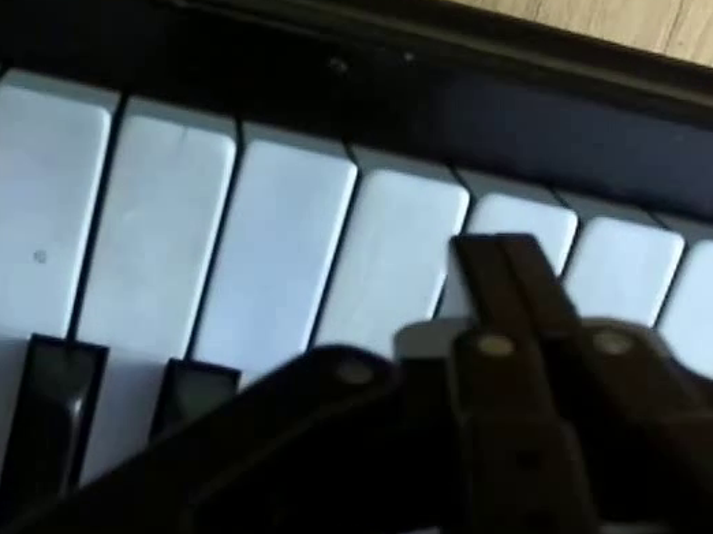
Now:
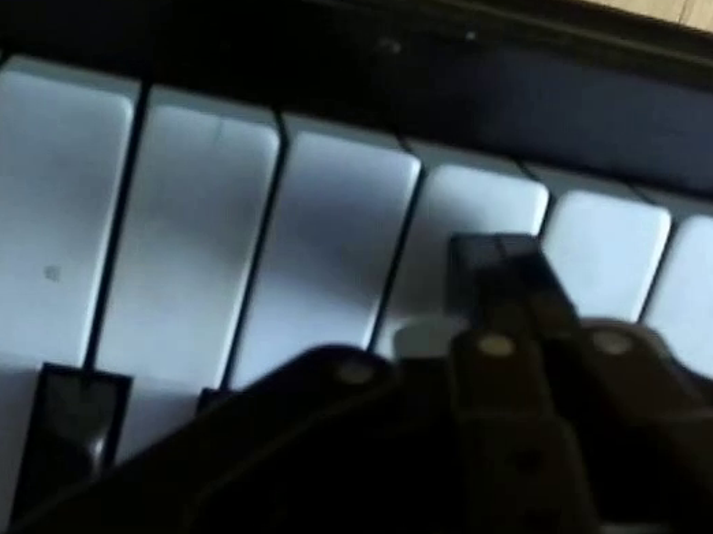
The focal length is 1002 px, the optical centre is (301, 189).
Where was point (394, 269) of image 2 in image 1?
[336, 257]
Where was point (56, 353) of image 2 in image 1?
[43, 325]
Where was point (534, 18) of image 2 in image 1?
[471, 40]
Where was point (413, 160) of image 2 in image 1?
[351, 165]
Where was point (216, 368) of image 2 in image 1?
[181, 340]
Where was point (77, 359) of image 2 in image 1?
[61, 331]
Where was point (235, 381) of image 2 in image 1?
[198, 353]
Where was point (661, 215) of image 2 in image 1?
[571, 215]
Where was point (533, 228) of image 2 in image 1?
[457, 225]
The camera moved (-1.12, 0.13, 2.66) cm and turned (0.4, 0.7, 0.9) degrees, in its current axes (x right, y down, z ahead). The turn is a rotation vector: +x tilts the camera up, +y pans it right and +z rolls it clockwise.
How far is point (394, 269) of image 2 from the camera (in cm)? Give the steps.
In image 1: (336, 257)
Lens distortion: small
Corrected for the turn = (336, 257) rotated by (-0.4, -0.7, -0.9) degrees = (325, 264)
Parallax in x = 325 - 394 = -69 px
Pixels from centre = 325 - 301 = 24 px
Depth = (focal length × move right - pixels from centre × move ahead) / parallax = (1002 × (-1.12) - 24 × 2.66) / (-69) = (-1122.24 - 63.84) / (-69) = -1186.08 / (-69) = 17.2 cm
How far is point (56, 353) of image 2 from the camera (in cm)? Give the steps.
In image 1: (43, 325)
Lens distortion: small
Corrected for the turn = (43, 325) rotated by (-0.4, -0.7, -0.9) degrees = (32, 337)
Parallax in x = 32 - 56 = -24 px
Pixels from centre = 32 - 301 = -269 px
Depth = (focal length × move right - pixels from centre × move ahead) / parallax = (1002 × (-1.12) - (-269) × 2.66) / (-24) = (-1122.24 - (-715.54)) / (-24) = -406.7 / (-24) = 16.9 cm
